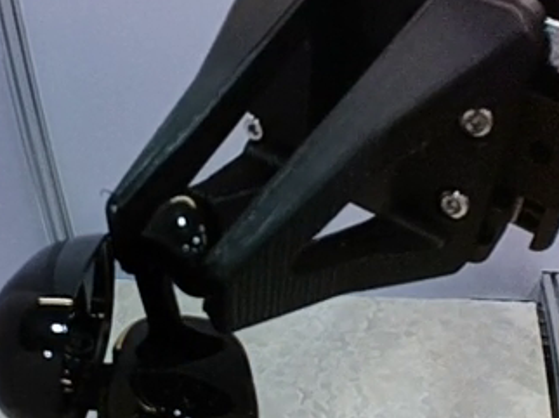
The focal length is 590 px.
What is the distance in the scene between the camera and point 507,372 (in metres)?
0.584

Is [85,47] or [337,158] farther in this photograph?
[85,47]

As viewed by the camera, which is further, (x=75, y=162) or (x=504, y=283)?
(x=75, y=162)

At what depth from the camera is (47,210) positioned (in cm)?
89.7

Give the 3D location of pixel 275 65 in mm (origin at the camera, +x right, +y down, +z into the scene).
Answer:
(0, -29, 116)

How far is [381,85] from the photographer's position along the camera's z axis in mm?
101

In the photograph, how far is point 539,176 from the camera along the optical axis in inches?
5.27

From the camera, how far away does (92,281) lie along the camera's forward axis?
0.089m

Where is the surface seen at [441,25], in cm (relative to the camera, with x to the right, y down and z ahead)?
(3.1, -3.4, 10.6)

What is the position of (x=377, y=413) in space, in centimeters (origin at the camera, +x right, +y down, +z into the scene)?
(10.0, 19.7, 55.2)

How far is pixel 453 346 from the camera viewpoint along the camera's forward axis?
63.6cm

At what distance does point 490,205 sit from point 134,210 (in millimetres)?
79

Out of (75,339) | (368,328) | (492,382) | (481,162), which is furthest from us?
(368,328)

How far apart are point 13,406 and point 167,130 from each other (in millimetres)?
55

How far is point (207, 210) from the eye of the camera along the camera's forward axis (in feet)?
0.356

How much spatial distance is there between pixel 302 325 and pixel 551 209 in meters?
0.587

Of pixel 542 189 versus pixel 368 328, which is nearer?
pixel 542 189

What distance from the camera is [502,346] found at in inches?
24.47

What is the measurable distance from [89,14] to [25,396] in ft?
2.566

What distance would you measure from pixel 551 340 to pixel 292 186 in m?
0.629

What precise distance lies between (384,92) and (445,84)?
0.011m

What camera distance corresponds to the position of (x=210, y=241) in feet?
0.325

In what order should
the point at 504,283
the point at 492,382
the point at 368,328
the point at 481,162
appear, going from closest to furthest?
1. the point at 481,162
2. the point at 492,382
3. the point at 368,328
4. the point at 504,283
